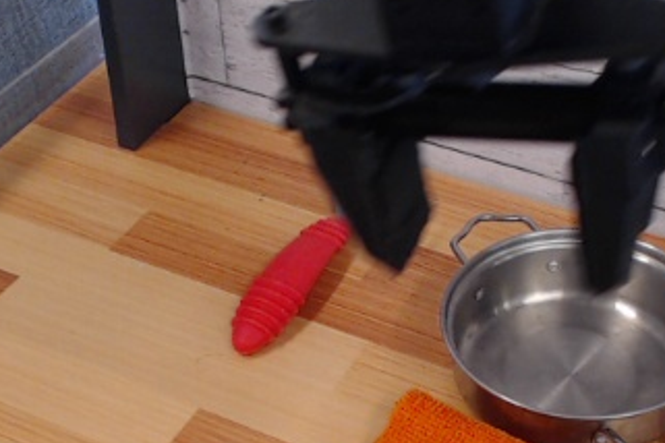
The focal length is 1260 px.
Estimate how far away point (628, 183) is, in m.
0.268
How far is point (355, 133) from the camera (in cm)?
28.4
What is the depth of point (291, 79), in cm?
29.4
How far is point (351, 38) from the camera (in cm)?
27.4
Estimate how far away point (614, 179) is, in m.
0.268
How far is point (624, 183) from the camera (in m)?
0.268
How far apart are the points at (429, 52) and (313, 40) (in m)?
0.029
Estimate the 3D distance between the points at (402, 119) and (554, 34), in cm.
4.5
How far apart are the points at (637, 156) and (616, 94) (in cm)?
1.4
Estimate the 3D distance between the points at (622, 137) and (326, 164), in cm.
7.2
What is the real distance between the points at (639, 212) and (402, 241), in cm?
6.7
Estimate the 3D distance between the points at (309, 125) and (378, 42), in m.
0.027
